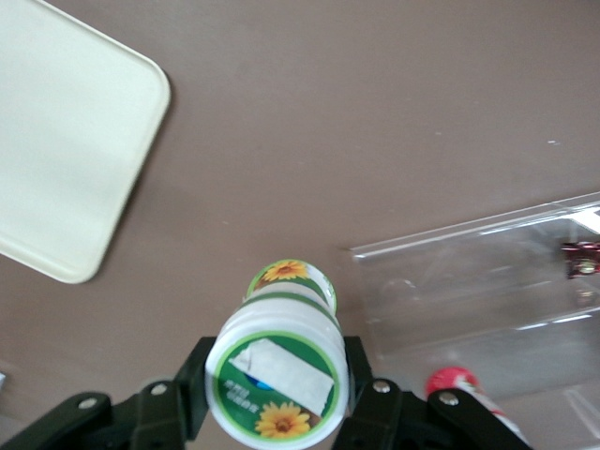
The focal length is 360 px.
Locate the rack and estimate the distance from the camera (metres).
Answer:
(487, 282), 0.420 metres

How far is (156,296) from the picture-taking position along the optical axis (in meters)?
0.426

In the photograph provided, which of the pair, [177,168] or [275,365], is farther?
[177,168]

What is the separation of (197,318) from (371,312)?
0.208 meters

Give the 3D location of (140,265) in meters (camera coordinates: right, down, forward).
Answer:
(-0.191, 0.047, 0.418)

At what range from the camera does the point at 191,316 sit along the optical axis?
432 millimetres

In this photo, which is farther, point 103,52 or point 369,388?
point 103,52

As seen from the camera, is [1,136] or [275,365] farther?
[1,136]

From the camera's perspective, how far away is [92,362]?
1.459 feet

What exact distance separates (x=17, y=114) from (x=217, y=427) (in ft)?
1.425

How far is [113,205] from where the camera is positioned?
40.1 cm

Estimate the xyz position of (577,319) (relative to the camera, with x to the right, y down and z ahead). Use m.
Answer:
(0.326, 0.112, 0.428)

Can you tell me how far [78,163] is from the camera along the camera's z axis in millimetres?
392

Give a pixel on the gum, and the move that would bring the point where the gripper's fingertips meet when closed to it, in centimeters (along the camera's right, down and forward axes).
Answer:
(278, 371), offset (0.1, -0.2, -2.8)

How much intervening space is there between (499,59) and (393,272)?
0.825ft

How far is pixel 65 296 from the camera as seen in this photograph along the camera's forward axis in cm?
42.6

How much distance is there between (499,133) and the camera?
38.6 cm

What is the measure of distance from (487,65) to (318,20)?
182mm

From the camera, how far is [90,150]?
0.389 m
